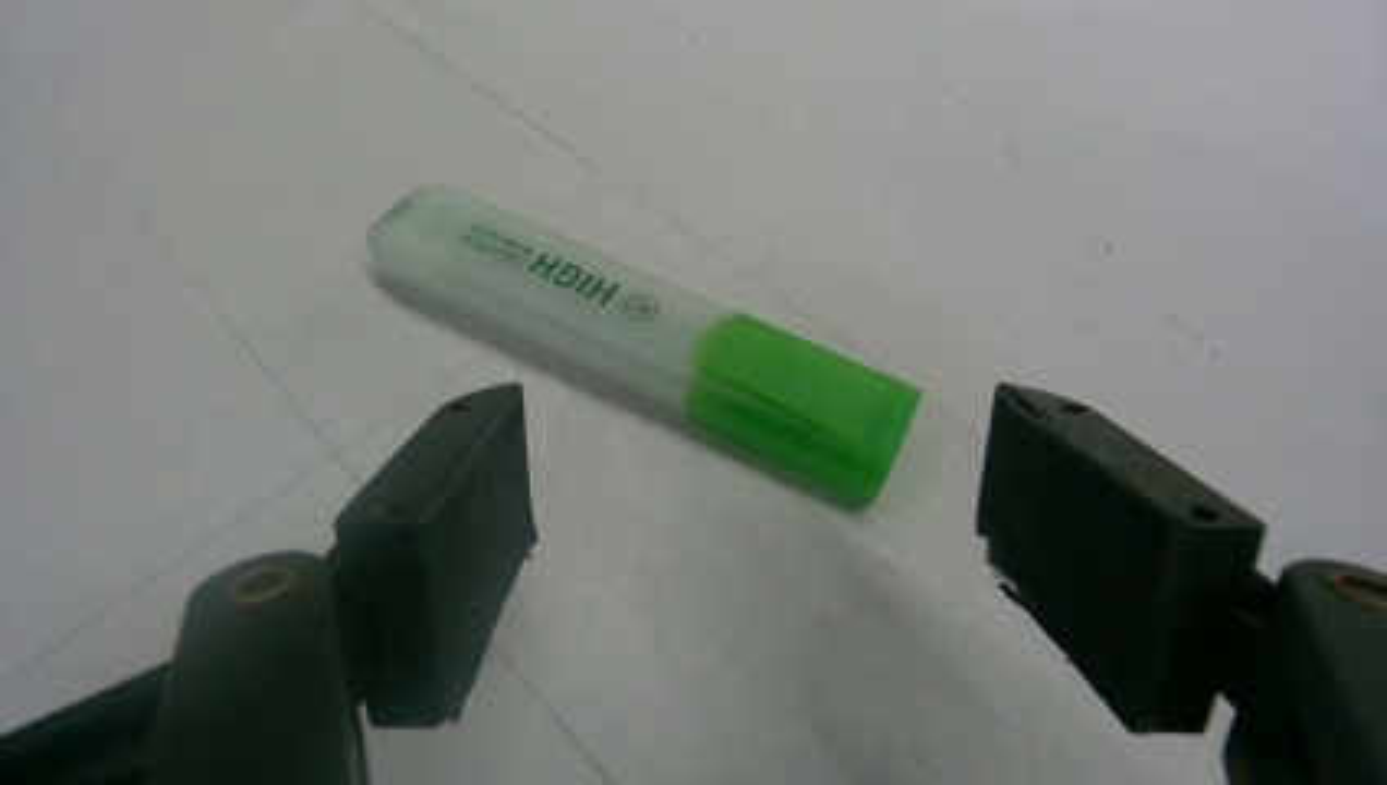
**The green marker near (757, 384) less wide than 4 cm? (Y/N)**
Y

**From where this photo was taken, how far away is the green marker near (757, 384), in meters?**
0.132 m

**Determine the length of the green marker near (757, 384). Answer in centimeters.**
11.9 cm

